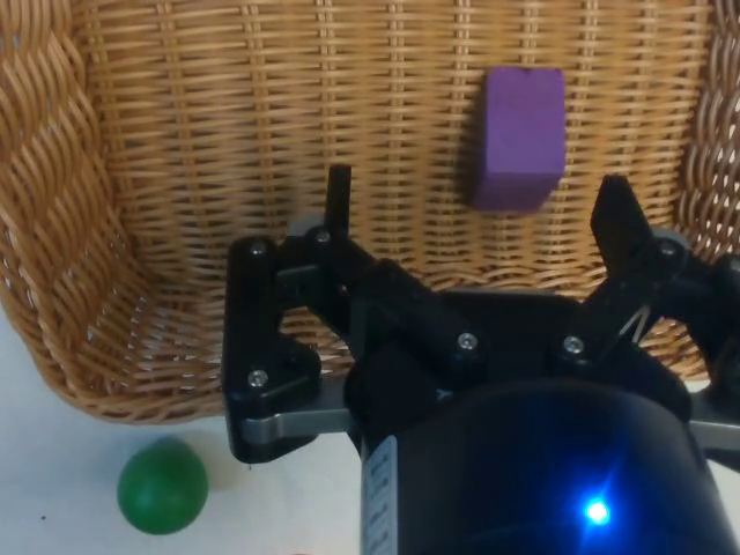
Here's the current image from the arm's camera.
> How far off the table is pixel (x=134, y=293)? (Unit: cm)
2.2 cm
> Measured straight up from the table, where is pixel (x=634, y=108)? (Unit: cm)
1.6 cm
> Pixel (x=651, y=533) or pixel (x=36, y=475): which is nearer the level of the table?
pixel (x=36, y=475)
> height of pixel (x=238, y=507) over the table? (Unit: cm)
0.0 cm
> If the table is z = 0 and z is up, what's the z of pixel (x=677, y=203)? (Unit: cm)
1.7 cm
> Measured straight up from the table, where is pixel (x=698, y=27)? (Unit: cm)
1.5 cm
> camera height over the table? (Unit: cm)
29.1 cm
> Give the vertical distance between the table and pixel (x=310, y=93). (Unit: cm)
1.6 cm
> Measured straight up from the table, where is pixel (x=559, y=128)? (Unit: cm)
3.3 cm
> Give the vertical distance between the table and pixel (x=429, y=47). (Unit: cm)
1.6 cm
